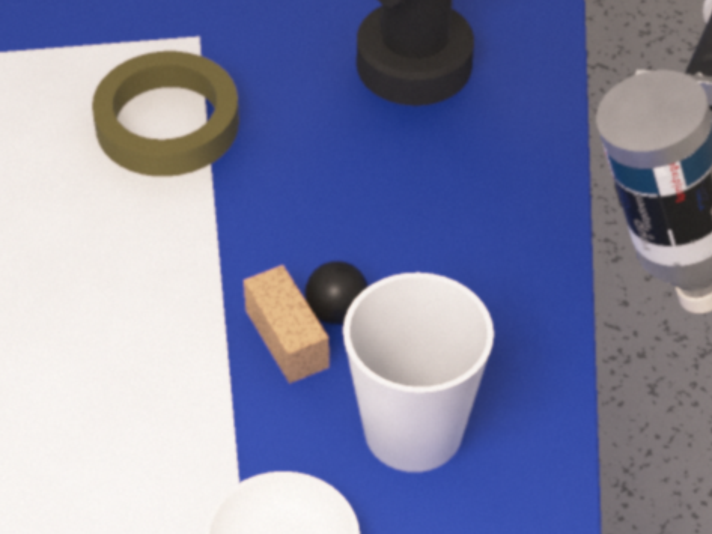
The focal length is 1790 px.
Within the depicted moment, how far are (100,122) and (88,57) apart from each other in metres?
0.097

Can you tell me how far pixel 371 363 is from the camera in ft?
3.687

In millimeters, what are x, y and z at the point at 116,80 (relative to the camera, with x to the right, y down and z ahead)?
(-176, -137, 1311)

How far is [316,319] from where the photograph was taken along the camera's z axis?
1162 millimetres

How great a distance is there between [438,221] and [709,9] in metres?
0.236

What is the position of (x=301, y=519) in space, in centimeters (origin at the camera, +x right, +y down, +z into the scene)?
(-3.3, 15.5, 109.7)

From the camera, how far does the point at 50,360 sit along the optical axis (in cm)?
117.9

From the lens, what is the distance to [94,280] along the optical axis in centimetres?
122.2

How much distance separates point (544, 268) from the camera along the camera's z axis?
1.234 m

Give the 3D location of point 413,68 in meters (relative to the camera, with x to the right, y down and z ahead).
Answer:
(0.042, -0.146, 1.308)

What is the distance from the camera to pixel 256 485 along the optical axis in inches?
43.19

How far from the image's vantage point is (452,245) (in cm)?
124.6

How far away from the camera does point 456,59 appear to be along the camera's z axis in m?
1.315

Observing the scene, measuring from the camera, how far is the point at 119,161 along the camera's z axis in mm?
1285
